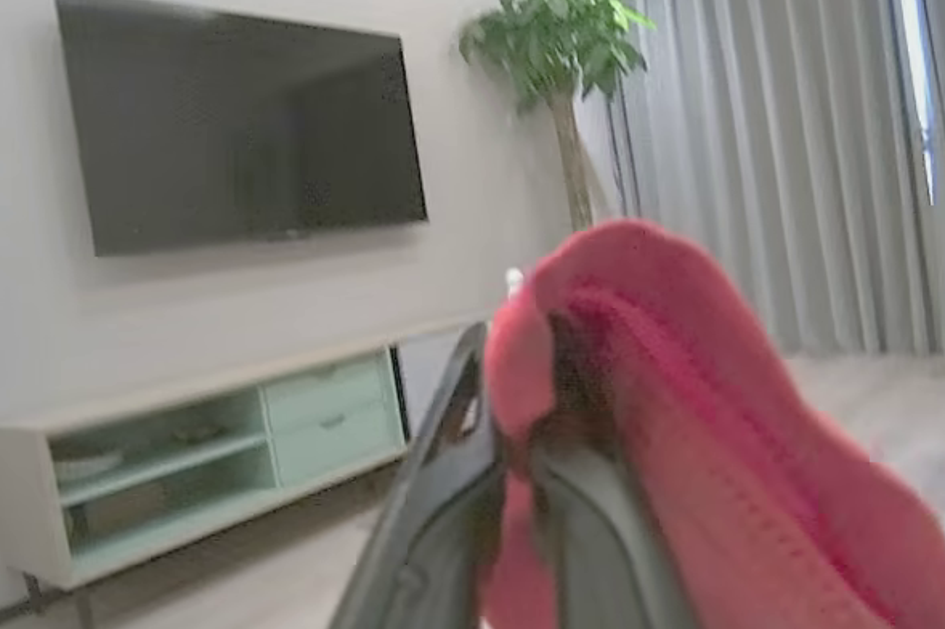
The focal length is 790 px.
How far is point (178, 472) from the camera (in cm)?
205.0
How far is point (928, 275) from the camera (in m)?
3.243
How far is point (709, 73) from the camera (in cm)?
373.4
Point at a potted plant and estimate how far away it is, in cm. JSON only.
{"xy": [549, 39], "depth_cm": 321.3}
